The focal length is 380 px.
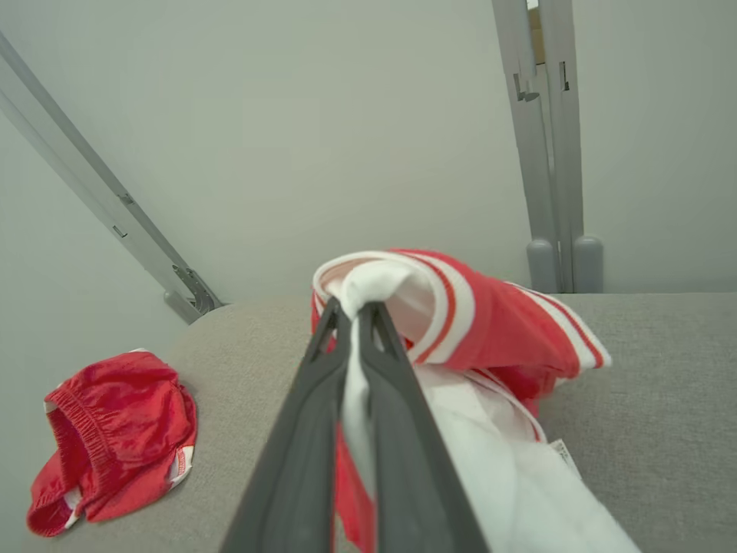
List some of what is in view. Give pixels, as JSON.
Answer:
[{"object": "garment", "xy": [486, 329]}]

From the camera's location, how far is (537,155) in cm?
54.8

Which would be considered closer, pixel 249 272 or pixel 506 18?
pixel 506 18

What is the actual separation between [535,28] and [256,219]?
62.4cm

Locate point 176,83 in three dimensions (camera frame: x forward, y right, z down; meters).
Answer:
(0.679, -0.362, -0.365)

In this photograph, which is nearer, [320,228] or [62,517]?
[62,517]

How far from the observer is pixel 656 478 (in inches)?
9.46

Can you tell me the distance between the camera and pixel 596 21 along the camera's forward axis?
428mm

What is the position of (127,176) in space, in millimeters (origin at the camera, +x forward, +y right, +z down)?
(911, -614, -255)

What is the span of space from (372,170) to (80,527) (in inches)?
24.02

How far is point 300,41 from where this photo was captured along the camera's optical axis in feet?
1.81

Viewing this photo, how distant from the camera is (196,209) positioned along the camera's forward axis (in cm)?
90.4

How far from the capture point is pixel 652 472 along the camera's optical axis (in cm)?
24.3

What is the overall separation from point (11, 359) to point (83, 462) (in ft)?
1.90

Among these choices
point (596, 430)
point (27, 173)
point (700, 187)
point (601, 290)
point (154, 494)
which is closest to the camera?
point (596, 430)

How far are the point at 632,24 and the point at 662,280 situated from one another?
37.5cm

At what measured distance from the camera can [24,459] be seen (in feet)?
2.44

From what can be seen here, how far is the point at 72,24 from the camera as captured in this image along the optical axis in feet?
2.19
